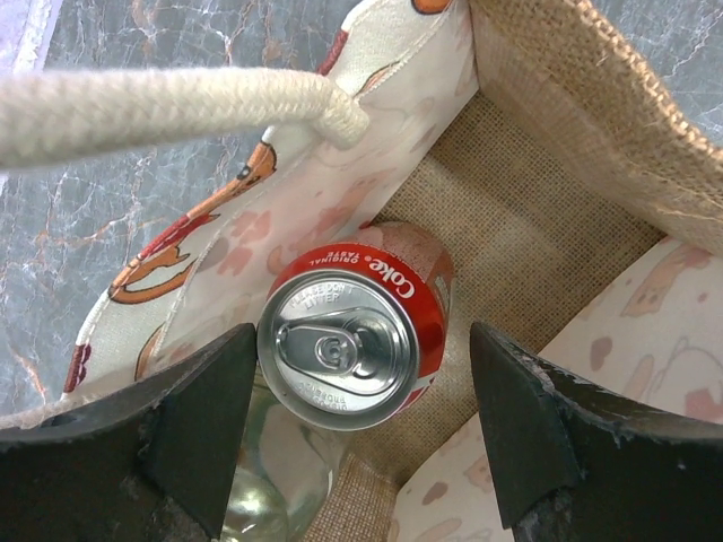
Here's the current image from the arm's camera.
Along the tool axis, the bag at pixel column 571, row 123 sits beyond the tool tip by 0.018 m.
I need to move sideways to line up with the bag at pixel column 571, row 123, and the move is 0.053 m to the right.
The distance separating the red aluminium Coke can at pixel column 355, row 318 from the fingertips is 0.012 m.
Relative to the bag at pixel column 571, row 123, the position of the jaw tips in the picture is lower.
